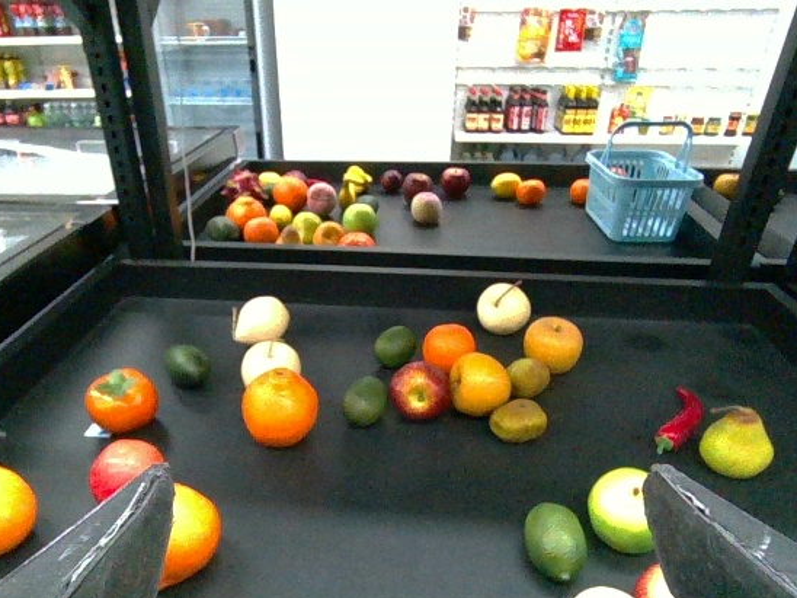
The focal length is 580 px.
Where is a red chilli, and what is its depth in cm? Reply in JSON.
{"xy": [681, 418], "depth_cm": 72.7}
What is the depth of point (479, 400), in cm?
75.9
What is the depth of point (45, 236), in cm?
99.5
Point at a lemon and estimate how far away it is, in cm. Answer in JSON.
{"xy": [506, 185], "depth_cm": 173.9}
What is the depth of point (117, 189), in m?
1.04
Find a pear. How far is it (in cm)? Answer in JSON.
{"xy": [738, 443], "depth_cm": 64.4}
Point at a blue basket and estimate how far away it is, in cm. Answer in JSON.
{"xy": [643, 194], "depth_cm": 135.3}
